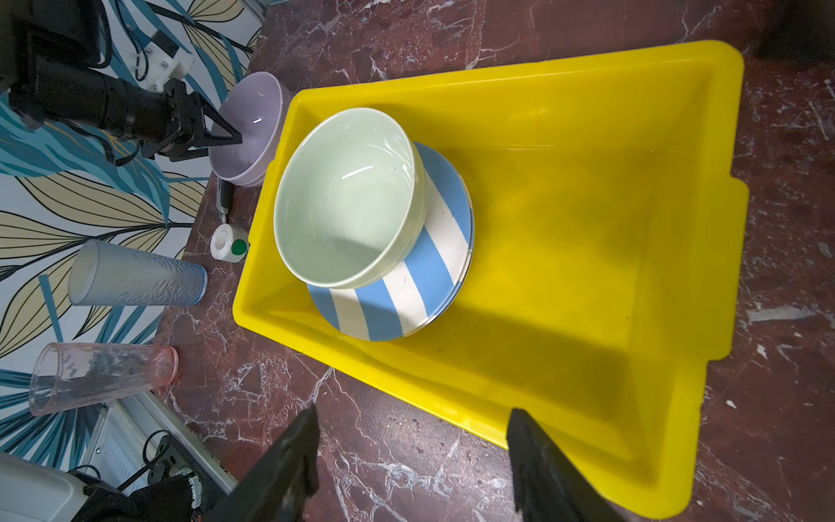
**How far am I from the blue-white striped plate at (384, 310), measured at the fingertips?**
approx. 20 centimeters

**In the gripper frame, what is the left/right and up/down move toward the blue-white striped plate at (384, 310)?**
2 centimeters to the left / 9 centimeters down

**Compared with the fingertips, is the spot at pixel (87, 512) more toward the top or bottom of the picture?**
bottom

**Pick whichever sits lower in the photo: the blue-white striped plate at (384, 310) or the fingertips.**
the fingertips

